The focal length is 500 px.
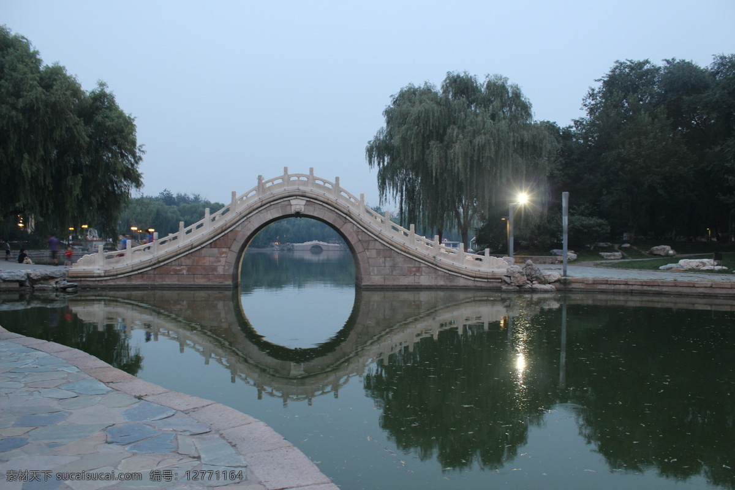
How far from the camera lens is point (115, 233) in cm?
1959

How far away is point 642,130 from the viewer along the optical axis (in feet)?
86.0

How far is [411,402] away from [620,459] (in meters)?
2.13

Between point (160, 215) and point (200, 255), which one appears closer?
point (200, 255)

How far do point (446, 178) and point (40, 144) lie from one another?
553 inches

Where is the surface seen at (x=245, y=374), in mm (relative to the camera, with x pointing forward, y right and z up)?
(6688, -1628, -1726)

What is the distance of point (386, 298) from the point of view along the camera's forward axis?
14.6 meters

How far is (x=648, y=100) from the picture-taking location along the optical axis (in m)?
30.6

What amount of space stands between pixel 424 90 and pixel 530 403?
18065 millimetres

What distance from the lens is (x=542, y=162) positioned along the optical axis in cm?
2128

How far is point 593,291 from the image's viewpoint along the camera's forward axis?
15492mm

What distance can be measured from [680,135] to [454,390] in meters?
27.8

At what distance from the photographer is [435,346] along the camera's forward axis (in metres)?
8.41

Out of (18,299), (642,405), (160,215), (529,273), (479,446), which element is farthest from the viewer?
(160,215)

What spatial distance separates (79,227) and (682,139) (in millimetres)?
28955

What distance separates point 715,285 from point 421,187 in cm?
1084

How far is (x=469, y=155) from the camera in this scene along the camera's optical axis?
19.4m

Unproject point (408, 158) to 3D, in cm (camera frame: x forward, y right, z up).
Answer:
(2064, 170, 356)

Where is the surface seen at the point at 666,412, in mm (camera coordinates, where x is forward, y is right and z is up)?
(5391, 3213, -1799)

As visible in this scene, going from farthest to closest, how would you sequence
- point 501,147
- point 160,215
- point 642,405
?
point 160,215
point 501,147
point 642,405

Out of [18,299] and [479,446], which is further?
[18,299]

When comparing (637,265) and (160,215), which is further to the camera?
(160,215)

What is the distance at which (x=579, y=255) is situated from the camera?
25.2m
